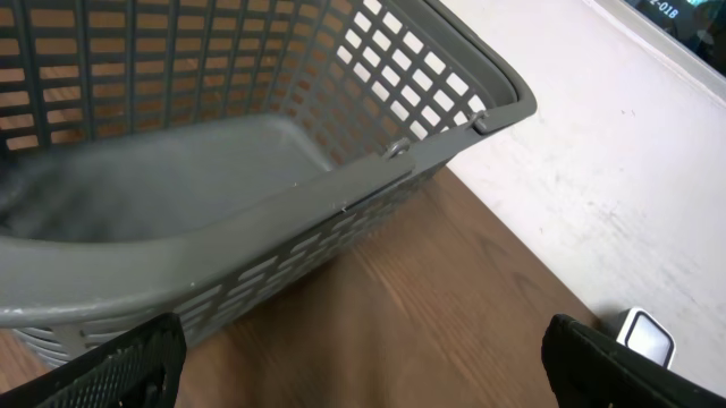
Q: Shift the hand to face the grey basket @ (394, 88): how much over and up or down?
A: right: 0.033 m / up: 0.005 m
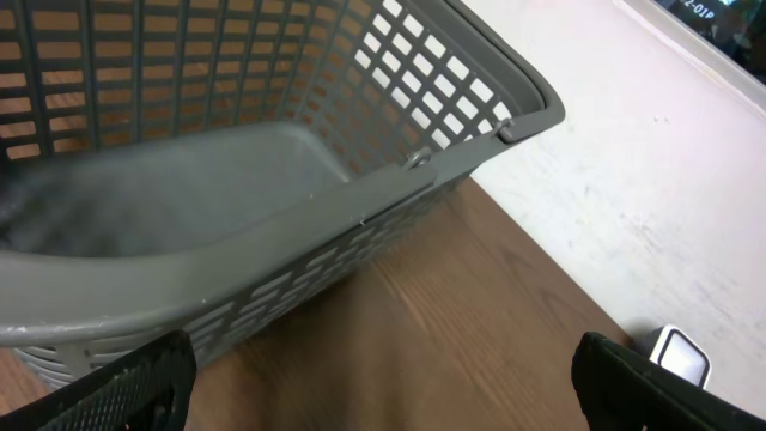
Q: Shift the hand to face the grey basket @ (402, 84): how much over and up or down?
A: right: 0.018 m / up: 0.012 m
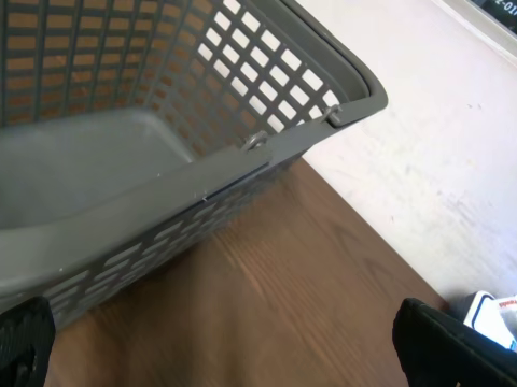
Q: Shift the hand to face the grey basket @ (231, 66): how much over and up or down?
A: right: 0.007 m / up: 0.024 m
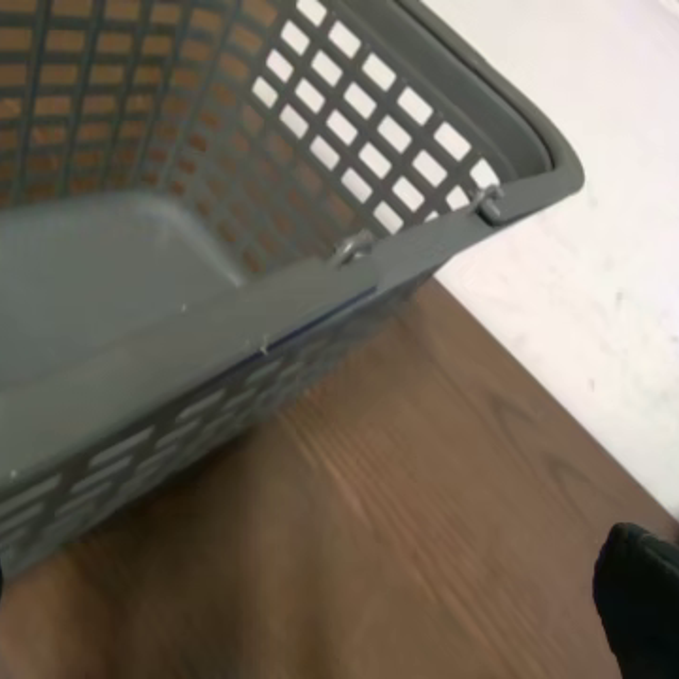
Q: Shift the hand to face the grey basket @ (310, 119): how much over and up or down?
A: right: 0.007 m / up: 0.021 m
